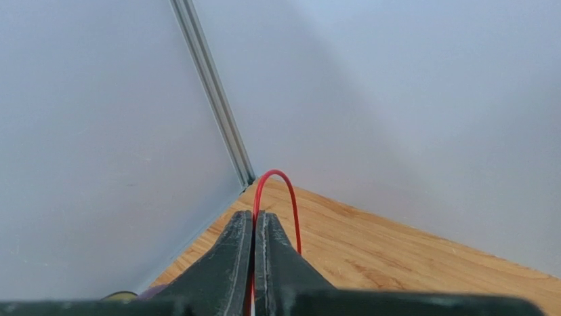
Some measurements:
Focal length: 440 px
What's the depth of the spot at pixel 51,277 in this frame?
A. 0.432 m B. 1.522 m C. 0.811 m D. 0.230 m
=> C
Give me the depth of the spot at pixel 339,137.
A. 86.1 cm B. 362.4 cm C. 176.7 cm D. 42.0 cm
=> A
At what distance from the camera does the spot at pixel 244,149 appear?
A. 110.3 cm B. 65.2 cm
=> A
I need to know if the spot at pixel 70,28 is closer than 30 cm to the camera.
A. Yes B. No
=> B
